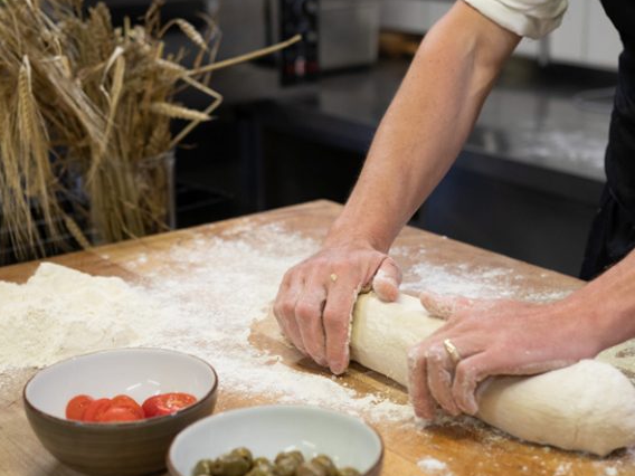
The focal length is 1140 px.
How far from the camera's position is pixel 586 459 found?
1.07 m

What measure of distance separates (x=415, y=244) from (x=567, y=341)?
0.60 meters

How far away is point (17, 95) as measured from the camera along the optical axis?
171 centimetres

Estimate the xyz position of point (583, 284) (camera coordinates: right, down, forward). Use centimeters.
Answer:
(36, 6, 152)

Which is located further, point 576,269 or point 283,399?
point 576,269

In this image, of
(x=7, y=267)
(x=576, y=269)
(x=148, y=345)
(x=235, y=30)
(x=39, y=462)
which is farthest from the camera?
(x=235, y=30)

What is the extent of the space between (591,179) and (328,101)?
94cm

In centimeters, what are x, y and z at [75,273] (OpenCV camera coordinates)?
(-33, 5, 157)

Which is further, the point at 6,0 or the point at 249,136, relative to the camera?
the point at 249,136

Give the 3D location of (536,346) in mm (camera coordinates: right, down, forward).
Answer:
(217, 108, 1126)

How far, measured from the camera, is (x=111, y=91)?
178cm

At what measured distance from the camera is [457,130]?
164 cm

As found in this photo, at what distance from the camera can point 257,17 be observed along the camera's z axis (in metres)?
2.81

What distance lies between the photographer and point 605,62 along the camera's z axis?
2744 millimetres

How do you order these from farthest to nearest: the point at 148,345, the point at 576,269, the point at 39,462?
the point at 576,269 → the point at 148,345 → the point at 39,462

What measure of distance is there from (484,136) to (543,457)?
57.7 inches

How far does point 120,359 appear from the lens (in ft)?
3.88

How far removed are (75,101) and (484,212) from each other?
1.03 m

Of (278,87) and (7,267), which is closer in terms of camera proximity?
(7,267)

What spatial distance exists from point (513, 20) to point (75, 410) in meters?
0.86

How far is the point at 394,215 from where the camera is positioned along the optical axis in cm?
154

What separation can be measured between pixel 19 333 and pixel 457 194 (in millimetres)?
1291

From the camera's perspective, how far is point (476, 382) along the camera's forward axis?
3.64 ft
